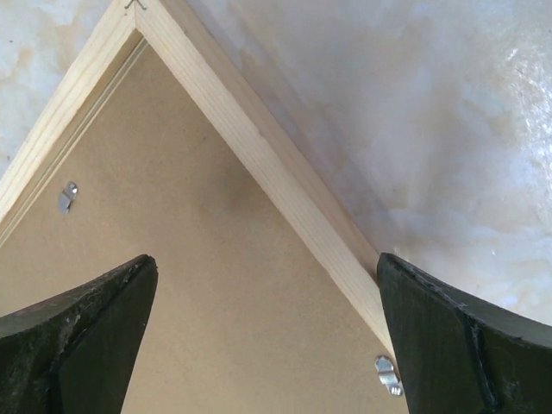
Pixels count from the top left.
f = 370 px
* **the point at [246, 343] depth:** 214 millimetres
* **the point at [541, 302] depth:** 147 millimetres
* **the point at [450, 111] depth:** 136 millimetres
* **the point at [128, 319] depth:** 119 millimetres
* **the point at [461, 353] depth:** 83 millimetres
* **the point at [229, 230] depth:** 191 millimetres
